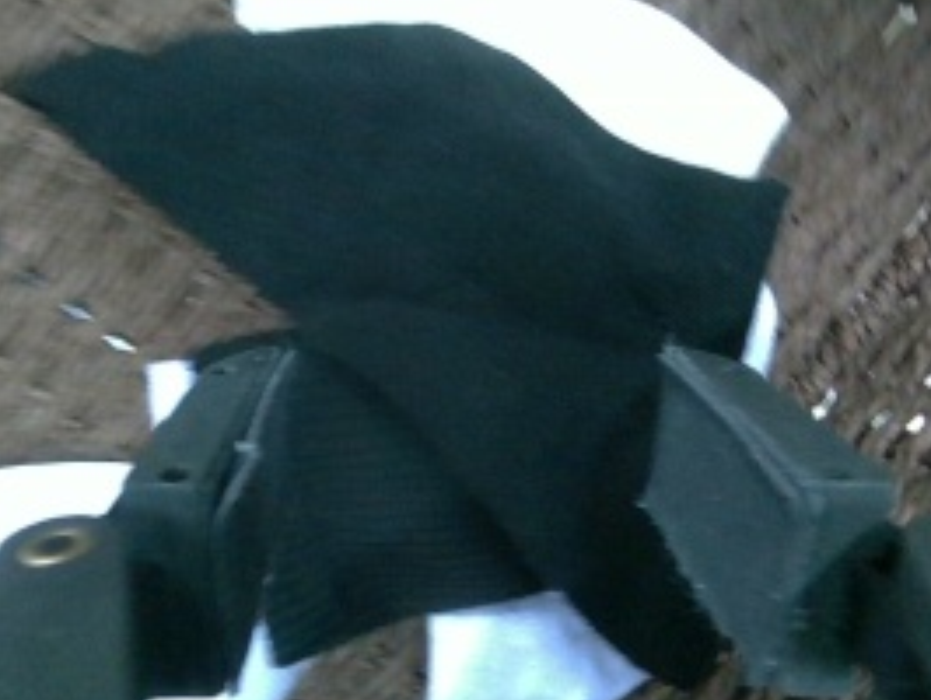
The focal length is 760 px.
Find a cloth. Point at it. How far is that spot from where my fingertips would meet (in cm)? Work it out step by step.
Where the fingertips would meet: pixel (468, 400), depth ≈ 11.2 cm
Cloth: pixel (484, 250), depth ≈ 15.7 cm
Ahead = object depth - fingertip depth = 15.7 - 11.2 = 4.5 cm
Right of the fingertips ≈ 0.8 cm
Down from the fingertips ≈ -2.8 cm
Total distance = √(ahead² + right² + down²) = √(4.5² + 0.8² + (-2.8)²) = 5.4 cm
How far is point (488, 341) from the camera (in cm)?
15.3
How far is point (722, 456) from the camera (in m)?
0.083
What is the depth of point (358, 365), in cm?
15.5
